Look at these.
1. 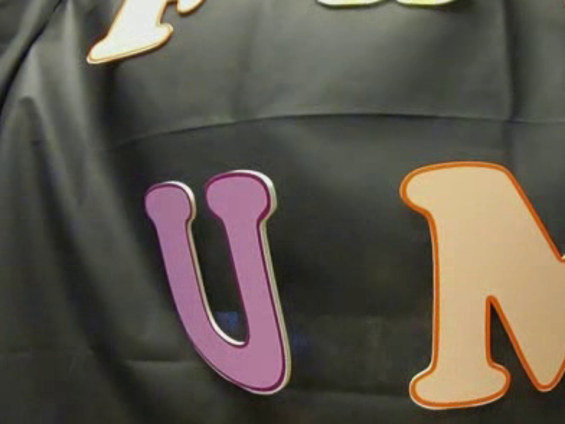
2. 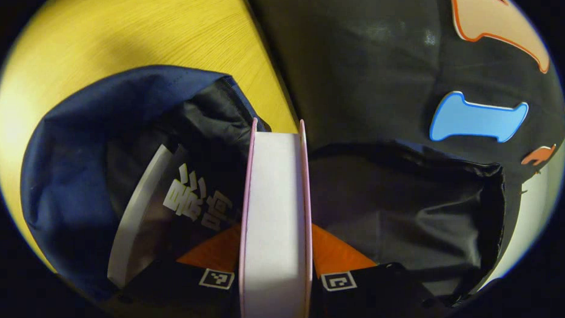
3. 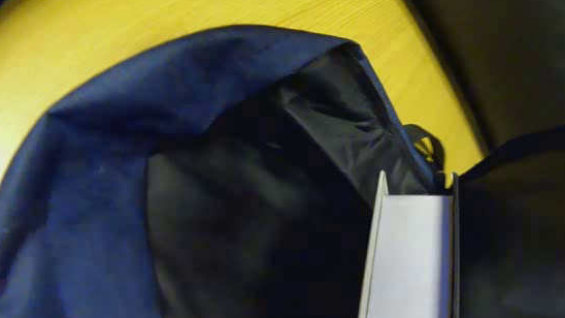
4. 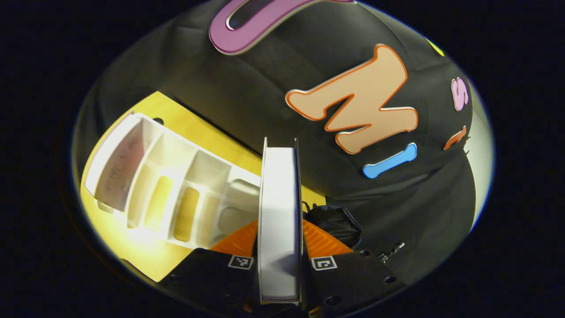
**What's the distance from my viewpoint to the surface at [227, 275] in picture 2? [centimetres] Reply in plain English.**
It's roughly 7.2 centimeters from the lens.

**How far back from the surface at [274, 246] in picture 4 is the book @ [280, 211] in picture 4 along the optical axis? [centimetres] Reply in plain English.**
2.1 centimeters more distance.

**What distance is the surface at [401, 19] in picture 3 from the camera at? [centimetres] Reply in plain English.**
About 29.3 centimeters.

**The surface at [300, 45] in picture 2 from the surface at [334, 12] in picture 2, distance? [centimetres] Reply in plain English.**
It's about 9.5 centimeters.

